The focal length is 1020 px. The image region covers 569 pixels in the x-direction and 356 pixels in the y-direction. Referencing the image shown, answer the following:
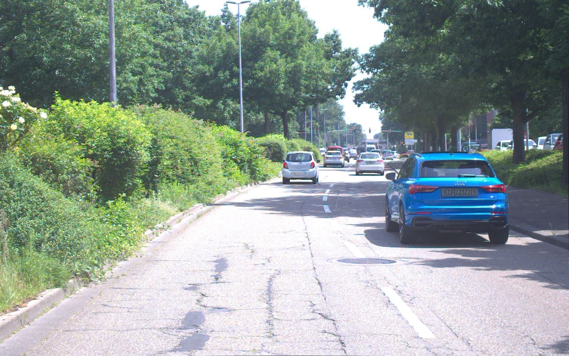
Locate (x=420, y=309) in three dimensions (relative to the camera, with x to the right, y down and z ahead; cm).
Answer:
(136, 133, 1003)

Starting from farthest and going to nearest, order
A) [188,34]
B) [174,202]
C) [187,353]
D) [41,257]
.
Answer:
1. [188,34]
2. [174,202]
3. [41,257]
4. [187,353]

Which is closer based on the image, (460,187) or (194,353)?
(194,353)

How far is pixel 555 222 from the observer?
66.7ft

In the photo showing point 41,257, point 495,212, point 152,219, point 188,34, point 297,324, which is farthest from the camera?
point 188,34

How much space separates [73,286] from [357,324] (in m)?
3.34

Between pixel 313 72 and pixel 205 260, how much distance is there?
61590 millimetres

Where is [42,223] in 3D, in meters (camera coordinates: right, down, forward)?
(-2.65, 0.54, 11.23)

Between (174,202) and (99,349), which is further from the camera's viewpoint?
(174,202)

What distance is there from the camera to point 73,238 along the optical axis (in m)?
11.4

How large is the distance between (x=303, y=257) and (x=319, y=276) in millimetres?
2180

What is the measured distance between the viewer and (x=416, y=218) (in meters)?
17.1

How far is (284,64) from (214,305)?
63705 mm

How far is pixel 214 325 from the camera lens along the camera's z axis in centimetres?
895

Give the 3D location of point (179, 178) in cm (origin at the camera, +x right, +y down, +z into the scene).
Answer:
(-285, 10, 2807)

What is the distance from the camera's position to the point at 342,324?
9.07m

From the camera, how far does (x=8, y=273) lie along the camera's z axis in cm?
939

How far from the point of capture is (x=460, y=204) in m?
16.1

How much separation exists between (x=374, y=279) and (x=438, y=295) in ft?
4.56

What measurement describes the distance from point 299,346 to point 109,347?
4.91ft

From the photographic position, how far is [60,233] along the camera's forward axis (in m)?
11.2

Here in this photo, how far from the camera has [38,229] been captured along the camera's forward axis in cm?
1108

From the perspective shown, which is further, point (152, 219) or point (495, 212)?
point (152, 219)
